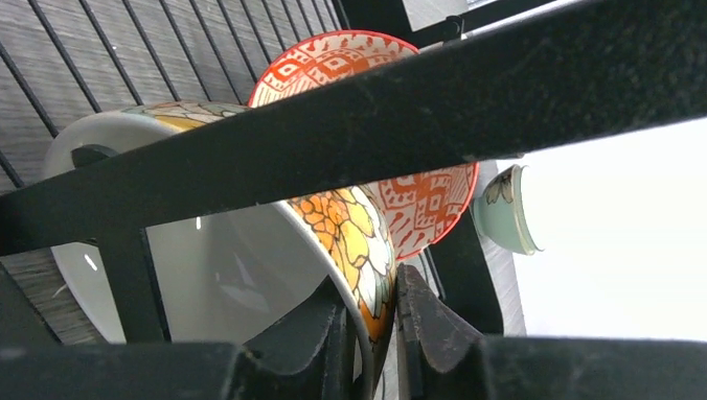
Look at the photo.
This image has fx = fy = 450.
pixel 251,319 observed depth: 178 mm
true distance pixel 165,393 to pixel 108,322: 149 mm
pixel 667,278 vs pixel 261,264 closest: Pixel 261,264
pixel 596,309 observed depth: 703 mm
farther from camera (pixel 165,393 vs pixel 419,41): Pixel 419,41
